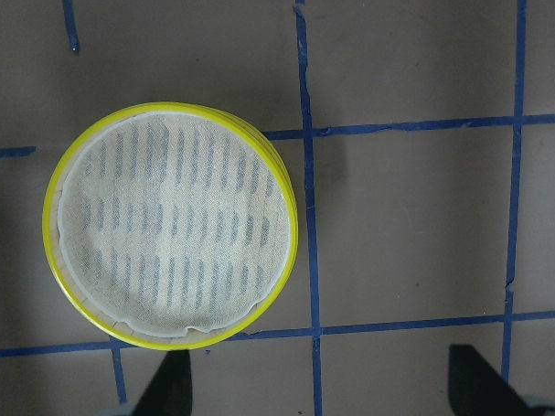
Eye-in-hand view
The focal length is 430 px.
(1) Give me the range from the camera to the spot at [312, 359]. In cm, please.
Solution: 51.9 centimetres.
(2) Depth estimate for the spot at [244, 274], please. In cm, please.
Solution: Approximately 40.2 centimetres.
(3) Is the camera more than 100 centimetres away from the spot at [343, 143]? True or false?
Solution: False.
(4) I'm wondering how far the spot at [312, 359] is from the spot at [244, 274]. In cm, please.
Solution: They're about 18.4 centimetres apart.
